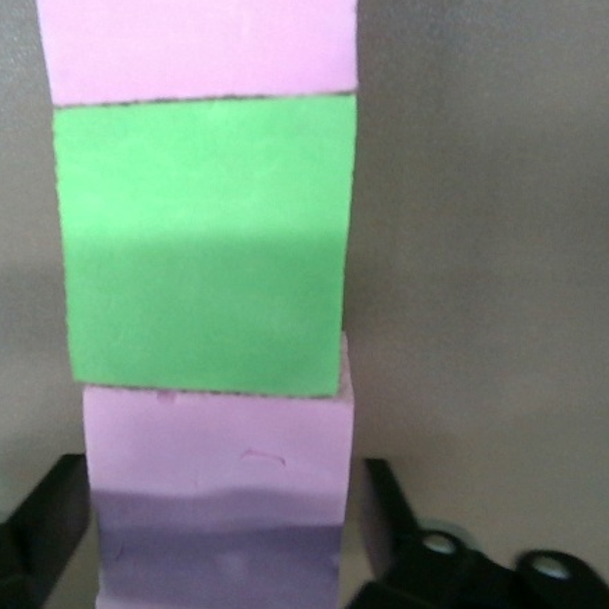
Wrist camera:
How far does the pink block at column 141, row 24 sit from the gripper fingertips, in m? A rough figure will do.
Something like 0.13 m.
